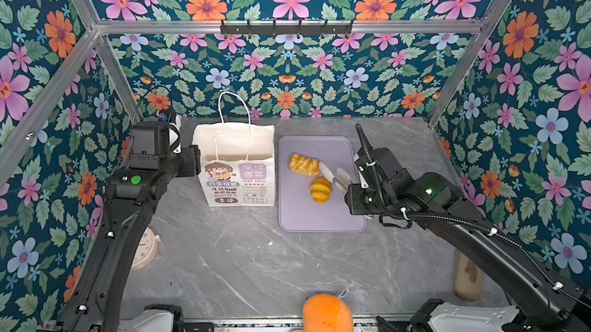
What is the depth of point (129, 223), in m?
0.462
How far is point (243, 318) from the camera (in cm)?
80.7
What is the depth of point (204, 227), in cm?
95.3
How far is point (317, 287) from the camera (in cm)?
84.2
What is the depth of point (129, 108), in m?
1.201
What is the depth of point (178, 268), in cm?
87.6
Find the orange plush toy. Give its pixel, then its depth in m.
(328, 321), 0.699 m
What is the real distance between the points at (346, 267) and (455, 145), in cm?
63.7
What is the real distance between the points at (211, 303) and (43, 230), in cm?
46.7
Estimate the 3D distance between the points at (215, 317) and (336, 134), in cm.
74.2
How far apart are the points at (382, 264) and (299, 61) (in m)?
0.695
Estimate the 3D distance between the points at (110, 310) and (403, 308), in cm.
70.8
